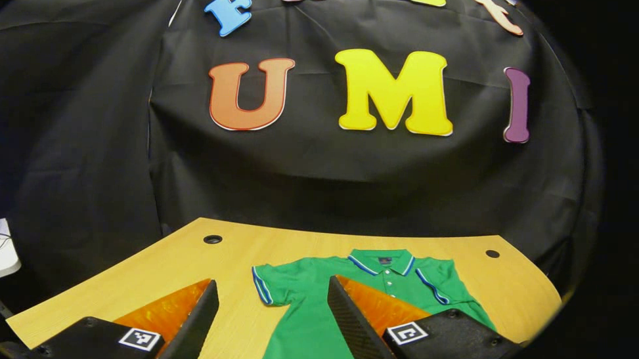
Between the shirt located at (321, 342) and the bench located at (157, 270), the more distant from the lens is the bench.
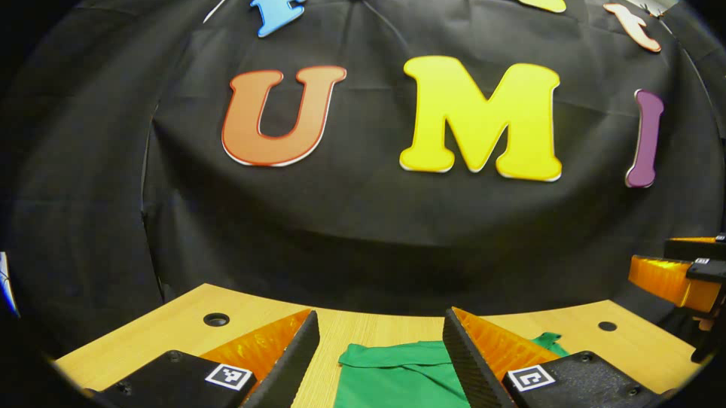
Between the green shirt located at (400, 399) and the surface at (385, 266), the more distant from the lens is the surface at (385, 266).
